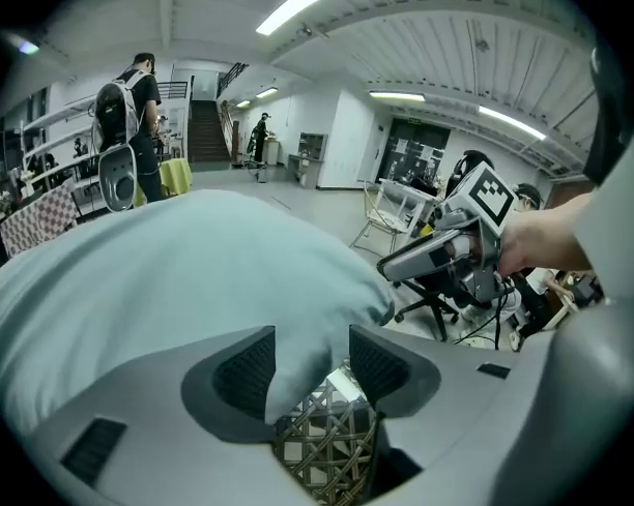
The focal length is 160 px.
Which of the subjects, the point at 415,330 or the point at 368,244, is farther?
the point at 368,244

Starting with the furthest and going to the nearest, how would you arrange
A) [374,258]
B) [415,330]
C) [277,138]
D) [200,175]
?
[277,138]
[200,175]
[374,258]
[415,330]

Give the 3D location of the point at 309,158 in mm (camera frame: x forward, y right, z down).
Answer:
(3196, -177, -2132)

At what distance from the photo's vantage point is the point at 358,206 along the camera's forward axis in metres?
3.15

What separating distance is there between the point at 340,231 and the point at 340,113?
2.88m

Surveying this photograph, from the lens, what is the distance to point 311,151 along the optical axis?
11.067 ft

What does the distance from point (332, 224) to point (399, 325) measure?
1.55 metres

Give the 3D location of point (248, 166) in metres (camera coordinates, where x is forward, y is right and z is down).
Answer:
(3.379, -1.708, -2.153)

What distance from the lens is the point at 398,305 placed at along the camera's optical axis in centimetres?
118.1

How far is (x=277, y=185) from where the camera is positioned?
11.077 feet

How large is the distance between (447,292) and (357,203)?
2.89 m

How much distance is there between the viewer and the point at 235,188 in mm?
2784

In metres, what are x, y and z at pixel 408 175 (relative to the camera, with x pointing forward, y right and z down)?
(2.015, 1.389, -1.175)

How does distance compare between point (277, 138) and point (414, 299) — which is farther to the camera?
point (277, 138)

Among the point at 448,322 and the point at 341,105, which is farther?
the point at 341,105

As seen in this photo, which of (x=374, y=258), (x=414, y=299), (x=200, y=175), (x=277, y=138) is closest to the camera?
(x=414, y=299)

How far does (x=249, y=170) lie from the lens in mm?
3247

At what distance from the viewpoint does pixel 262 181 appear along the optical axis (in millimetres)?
3501

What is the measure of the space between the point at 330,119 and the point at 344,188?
6.130ft

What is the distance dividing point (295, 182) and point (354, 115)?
7.443ft

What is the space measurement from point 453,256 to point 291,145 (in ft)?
15.77

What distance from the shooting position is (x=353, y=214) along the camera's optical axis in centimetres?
268.4

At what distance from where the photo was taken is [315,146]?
3.24 metres
